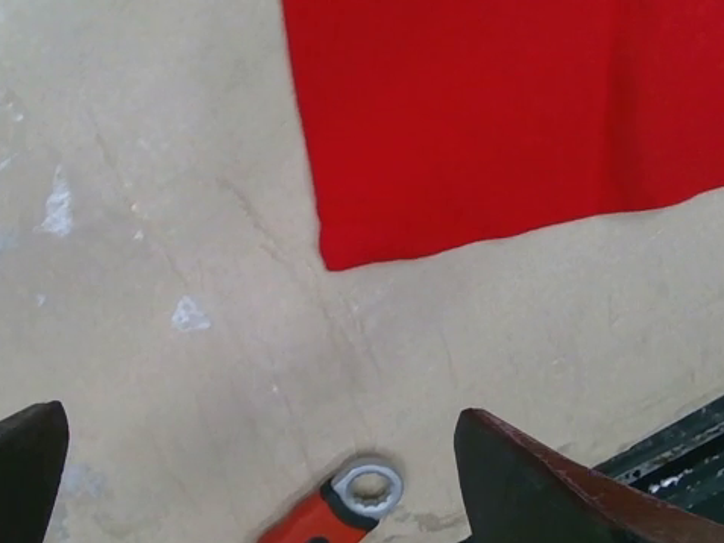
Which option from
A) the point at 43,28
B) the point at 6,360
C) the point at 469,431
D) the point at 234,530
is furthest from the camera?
the point at 234,530

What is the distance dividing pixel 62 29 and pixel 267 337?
0.148 m

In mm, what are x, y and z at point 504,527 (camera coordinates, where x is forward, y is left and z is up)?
(115, -25, -45)

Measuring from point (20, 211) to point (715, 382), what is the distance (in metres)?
0.317

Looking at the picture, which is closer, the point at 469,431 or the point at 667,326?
the point at 469,431

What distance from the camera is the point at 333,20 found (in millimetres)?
241

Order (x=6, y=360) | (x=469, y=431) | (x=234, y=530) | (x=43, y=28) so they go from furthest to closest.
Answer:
1. (x=234, y=530)
2. (x=6, y=360)
3. (x=43, y=28)
4. (x=469, y=431)

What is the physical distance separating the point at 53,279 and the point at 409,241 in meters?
0.153

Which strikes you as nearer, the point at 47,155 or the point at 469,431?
the point at 469,431

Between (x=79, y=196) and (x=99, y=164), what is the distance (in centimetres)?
1.6

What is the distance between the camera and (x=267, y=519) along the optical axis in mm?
323

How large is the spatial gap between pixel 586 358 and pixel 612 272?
0.137ft

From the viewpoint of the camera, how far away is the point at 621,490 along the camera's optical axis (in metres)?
0.098

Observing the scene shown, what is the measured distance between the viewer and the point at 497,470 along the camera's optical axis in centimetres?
12.0

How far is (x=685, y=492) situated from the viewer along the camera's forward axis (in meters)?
0.331

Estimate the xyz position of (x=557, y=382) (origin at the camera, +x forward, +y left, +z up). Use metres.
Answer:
(0.308, -0.089, -0.051)

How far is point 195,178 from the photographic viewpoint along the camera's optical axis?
10.33 inches

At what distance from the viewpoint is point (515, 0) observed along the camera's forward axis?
0.804 feet

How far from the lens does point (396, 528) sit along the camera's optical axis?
0.331m

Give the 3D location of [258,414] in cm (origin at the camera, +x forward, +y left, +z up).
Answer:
(30.2, 4.9, -6.8)

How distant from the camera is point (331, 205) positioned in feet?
0.875

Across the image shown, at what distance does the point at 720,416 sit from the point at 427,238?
0.168 m

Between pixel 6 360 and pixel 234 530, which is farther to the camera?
pixel 234 530
